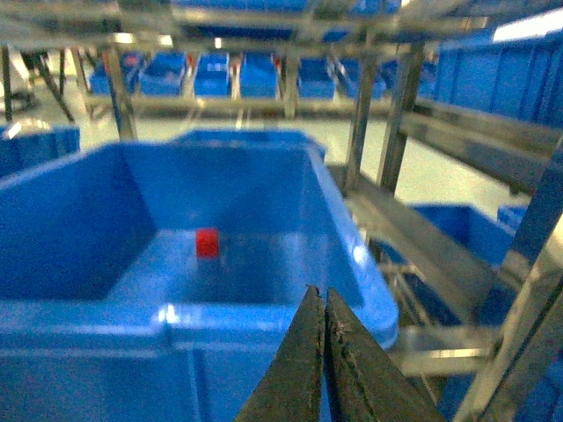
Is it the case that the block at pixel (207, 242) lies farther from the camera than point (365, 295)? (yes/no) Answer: yes
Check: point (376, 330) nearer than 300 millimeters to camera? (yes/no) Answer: yes
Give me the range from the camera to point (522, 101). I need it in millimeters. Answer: Around 689 millimeters.
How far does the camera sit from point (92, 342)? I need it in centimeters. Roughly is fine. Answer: 16 centimeters or so.
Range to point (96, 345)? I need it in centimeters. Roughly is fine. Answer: Maybe 16 centimeters.
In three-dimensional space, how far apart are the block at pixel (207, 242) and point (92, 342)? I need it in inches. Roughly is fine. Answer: Close to 16 inches.
